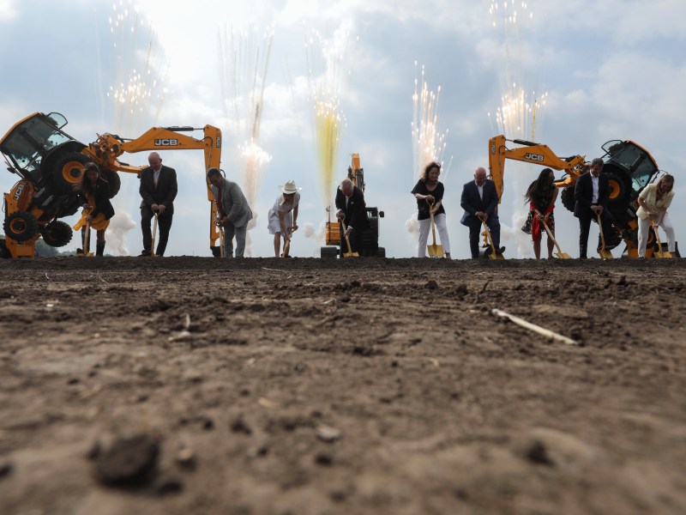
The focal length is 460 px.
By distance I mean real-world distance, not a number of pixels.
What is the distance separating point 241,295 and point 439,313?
5.23 feet

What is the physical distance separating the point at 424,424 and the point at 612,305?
2.41 meters

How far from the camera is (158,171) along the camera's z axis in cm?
849

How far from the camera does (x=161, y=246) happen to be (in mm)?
8625

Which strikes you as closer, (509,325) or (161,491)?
(161,491)

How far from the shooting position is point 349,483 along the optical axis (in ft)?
3.42

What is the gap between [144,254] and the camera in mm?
8805

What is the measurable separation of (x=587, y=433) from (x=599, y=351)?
38.3 inches

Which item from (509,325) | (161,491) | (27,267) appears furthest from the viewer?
(27,267)

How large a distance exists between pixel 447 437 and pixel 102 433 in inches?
36.6

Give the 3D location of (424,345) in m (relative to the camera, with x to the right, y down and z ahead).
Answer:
(0.39, 0.41, 2.14)

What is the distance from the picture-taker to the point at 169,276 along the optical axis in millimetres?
5477

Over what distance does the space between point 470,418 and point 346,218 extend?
794 cm

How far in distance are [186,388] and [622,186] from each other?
42.7ft

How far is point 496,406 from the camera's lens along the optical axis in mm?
1447

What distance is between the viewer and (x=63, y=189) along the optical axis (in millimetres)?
10648

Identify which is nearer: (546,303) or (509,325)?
(509,325)

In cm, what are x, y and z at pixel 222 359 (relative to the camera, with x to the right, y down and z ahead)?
(-50, 42, 188)

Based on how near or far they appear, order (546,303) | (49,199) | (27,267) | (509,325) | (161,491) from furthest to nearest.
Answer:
(49,199) > (27,267) > (546,303) > (509,325) > (161,491)

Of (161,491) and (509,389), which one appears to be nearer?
(161,491)

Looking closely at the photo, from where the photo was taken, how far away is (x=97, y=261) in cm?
742

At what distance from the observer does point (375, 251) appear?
12719 millimetres

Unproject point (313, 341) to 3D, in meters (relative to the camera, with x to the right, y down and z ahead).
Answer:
(-0.14, 0.41, 2.21)
